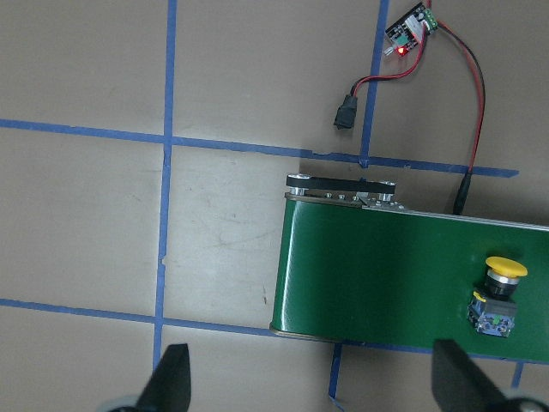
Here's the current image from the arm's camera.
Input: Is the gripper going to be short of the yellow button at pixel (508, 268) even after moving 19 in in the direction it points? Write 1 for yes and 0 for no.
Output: 0
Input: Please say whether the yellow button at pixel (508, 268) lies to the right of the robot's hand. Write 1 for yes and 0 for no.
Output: 1
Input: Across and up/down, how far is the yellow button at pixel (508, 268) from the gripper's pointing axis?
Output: right by 8.8 in and down by 1.3 in
